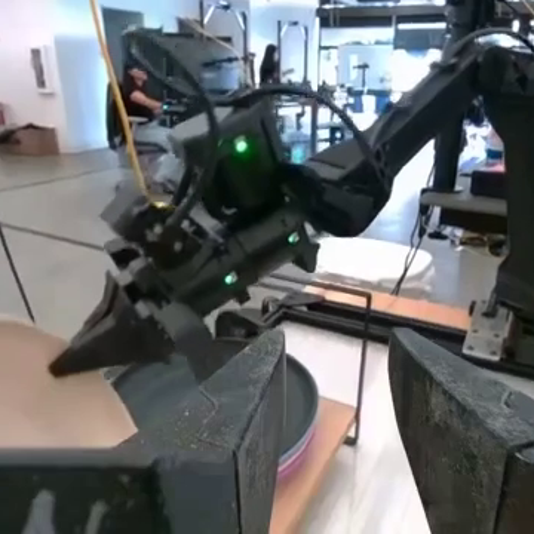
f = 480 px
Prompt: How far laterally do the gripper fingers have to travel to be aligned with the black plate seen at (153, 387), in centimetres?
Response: Approximately 15.1 centimetres to the left.

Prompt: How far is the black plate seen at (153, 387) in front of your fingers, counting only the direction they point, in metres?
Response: 0.300 metres or so.

